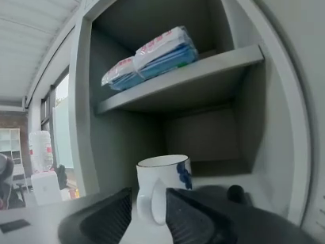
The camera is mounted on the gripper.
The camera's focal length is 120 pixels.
0.7 inches wide hole, the blue-and-white plastic package at [151, 56] pass or not
Write 1 for yes and 0 for no. 0
